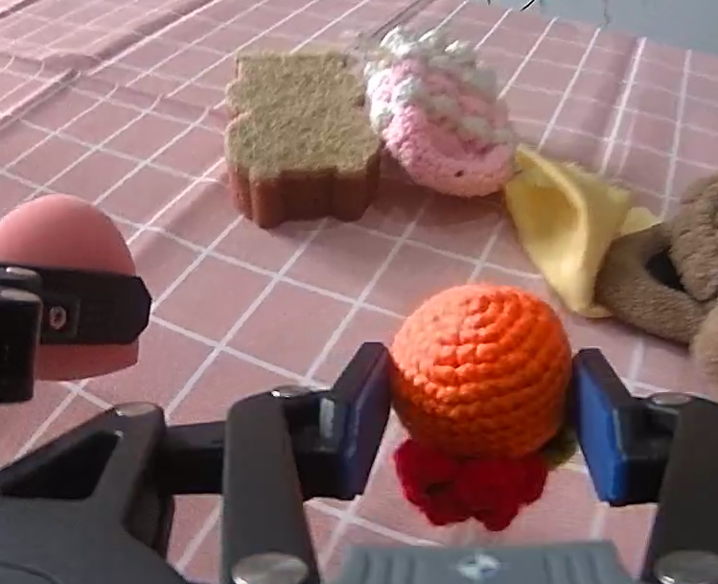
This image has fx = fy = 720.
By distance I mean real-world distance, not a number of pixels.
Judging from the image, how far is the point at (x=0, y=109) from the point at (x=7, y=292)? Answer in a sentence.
The distance is about 381 millimetres.
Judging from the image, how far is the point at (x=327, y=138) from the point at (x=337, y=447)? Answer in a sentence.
The distance is about 250 millimetres.
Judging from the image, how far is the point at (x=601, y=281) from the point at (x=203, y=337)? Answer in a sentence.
The distance is about 165 millimetres.
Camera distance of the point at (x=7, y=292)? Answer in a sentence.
That's 116 millimetres.
